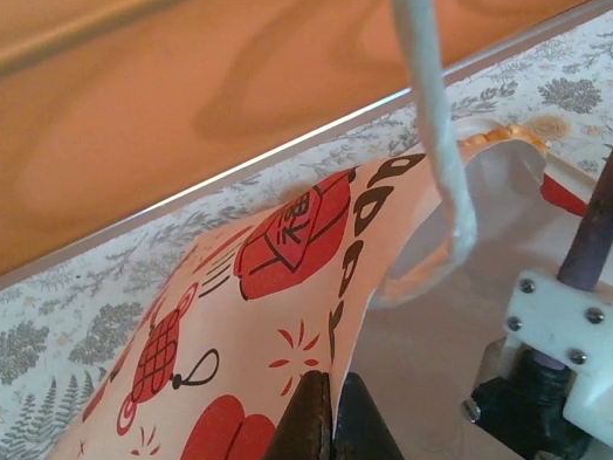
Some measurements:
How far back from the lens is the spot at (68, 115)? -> 17.2 inches
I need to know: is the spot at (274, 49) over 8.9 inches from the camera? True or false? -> true
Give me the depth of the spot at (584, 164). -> 16.3 inches
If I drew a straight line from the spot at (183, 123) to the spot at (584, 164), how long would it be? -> 15.7 inches
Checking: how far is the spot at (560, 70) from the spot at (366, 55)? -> 8.6 inches
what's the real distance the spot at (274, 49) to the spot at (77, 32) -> 7.1 inches
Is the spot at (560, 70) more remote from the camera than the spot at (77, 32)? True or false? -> true
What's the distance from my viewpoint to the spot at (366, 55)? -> 20.4 inches
